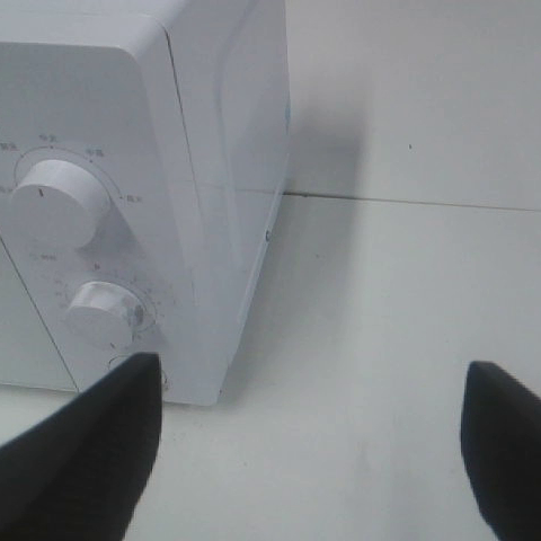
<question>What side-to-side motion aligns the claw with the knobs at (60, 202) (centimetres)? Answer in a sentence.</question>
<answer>That's 11 centimeters left.</answer>
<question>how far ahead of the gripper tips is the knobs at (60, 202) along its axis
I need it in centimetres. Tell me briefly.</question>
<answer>Around 14 centimeters forward.</answer>
